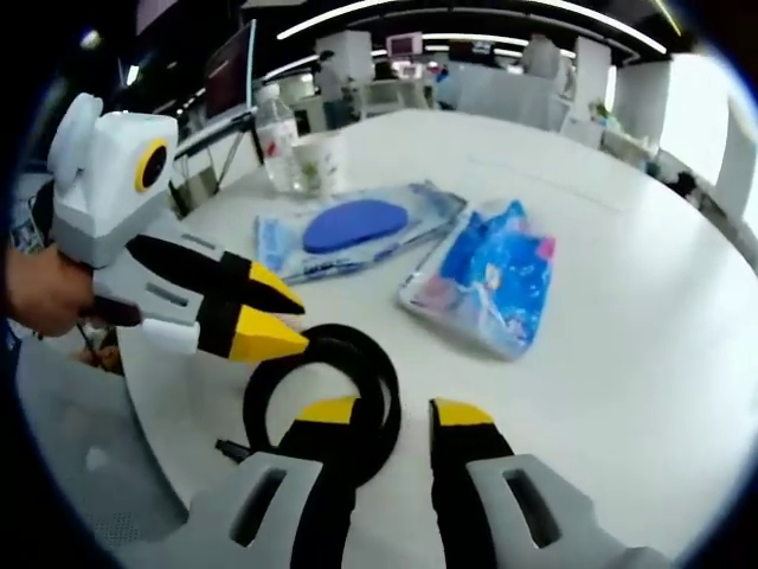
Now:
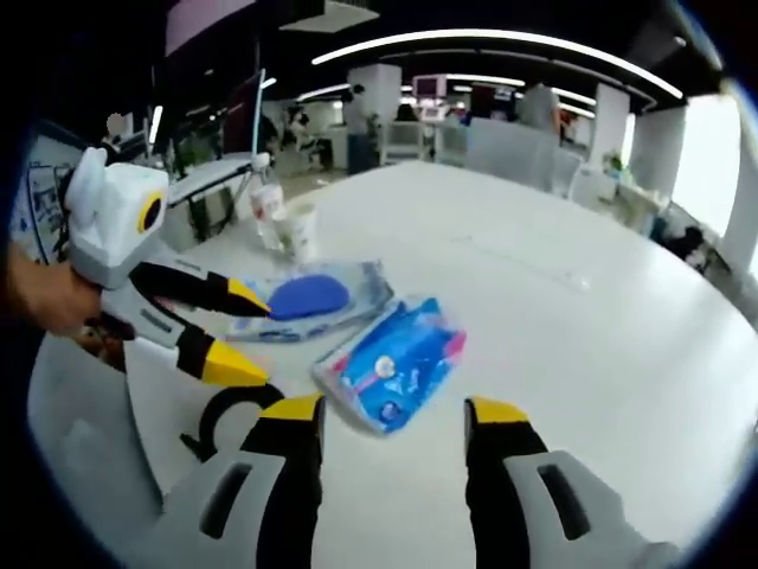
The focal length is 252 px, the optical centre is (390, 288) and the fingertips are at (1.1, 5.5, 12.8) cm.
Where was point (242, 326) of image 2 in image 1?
[277, 268]
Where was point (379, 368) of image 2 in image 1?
[488, 277]
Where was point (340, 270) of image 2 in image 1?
[385, 193]
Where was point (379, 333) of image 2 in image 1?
[463, 246]
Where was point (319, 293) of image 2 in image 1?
[369, 216]
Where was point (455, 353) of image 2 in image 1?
[550, 259]
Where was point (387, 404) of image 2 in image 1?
[509, 319]
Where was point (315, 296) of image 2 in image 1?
[366, 220]
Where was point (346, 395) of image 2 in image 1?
[452, 317]
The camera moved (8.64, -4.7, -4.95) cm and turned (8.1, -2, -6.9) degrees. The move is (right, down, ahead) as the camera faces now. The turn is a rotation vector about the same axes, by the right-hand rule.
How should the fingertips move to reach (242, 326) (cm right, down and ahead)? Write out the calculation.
Match in image 1: (277, 268)
Lens distortion: too large to triangulate
Depth by eye ~ 27.3 cm
Right of the camera ~ -18.5 cm
Down from the camera ~ 4.8 cm
Offset = (right, down, depth) - fingertips = (-18.5, 4.8, 27.3) - (1.1, 5.5, 12.8) = (-19.6, -0.7, 14.5) cm
Between the fingers? no
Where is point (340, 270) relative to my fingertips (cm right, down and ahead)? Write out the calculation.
Match in image 1: (385, 193)
Lens distortion: small
Corrected for the turn = (385, 193) rotated by (-8.1, 2, 6.9) degrees = (403, 232)
Shift in x = 403 - 340 = 63 px
Pixels from centre = 403 - 390 = 13 px
Depth = (focal length * move right - pixels from centre * move ahead) / shift = (252 * 8.64 - 13 * (-4.95)) / 63 = (2177.28 - (-64.35)) / 63 = 2241.63 / 63 = 35.6 cm
Right of the camera = (x - centre x) * depth / focal length = (340 - 390) * 35.6 / 252 = -7.1 cm
Down from the camera = (y - centre y) * depth / focal length = (270 - 288) * 35.6 / 252 = -2.5 cm
Offset = (right, down, depth) - fingertips = (-7.1, -2.5, 35.6) - (1.1, 5.5, 12.8) = (-8.2, -8.0, 22.8) cm
Between the fingers? no
